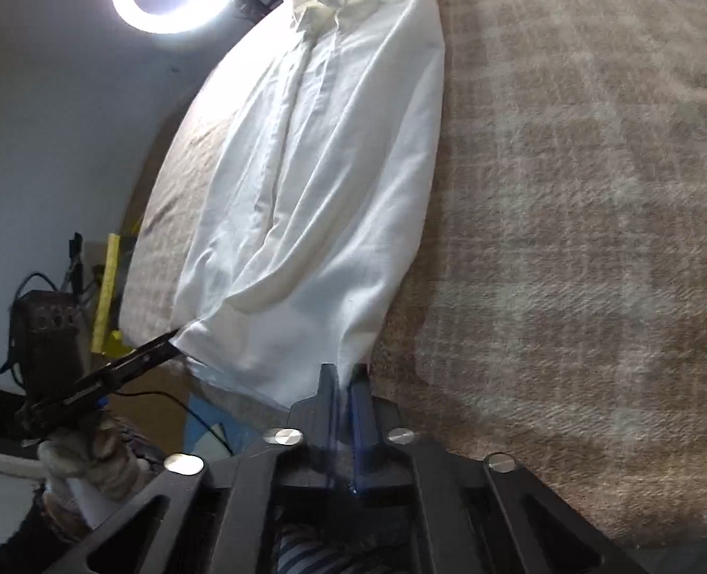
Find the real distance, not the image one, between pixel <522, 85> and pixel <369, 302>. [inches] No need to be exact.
5 inches
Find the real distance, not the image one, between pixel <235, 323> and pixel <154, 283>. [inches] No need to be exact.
10 inches
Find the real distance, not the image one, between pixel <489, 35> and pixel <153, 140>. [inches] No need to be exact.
116 inches
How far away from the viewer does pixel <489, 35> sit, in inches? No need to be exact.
5 inches
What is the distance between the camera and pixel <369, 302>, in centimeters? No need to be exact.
12 centimeters
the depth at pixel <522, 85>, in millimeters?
113 millimeters
